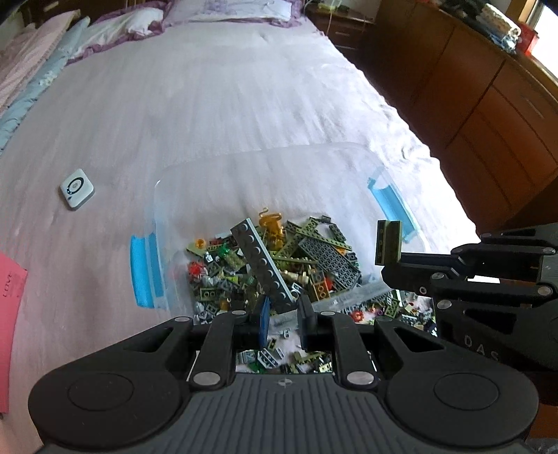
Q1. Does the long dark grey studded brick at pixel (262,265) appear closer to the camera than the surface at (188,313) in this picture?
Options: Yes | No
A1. Yes

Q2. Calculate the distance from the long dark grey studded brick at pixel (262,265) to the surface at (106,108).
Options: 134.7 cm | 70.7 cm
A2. 70.7 cm

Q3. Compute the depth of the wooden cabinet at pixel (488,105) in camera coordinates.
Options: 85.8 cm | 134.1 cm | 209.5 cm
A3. 85.8 cm

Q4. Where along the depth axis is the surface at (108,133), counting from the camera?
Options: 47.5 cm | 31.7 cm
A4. 47.5 cm

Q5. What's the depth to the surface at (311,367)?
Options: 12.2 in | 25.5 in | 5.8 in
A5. 12.2 in

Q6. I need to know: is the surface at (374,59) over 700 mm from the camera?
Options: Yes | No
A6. Yes

